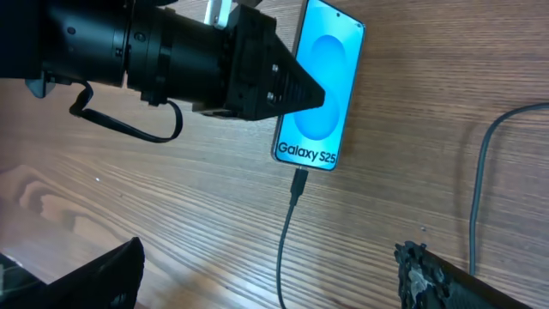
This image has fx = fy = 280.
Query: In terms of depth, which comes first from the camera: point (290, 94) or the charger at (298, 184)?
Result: Point (290, 94)
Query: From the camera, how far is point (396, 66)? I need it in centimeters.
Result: Approx. 25.8 cm
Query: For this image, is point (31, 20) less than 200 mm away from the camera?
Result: Yes
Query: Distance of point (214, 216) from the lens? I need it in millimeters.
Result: Approx. 365 mm
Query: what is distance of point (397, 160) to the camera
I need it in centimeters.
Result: Approx. 26.1 cm
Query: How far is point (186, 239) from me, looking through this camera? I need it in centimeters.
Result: Approx. 39.0 cm
